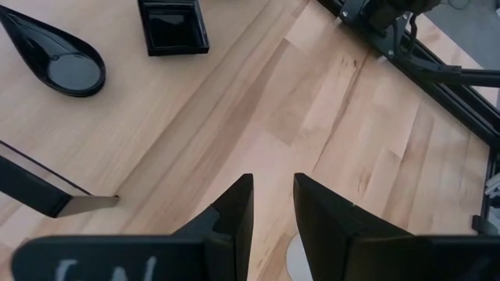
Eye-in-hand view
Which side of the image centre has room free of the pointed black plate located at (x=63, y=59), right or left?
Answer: right
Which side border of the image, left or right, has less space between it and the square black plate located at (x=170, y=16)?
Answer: left
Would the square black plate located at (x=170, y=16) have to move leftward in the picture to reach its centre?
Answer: no
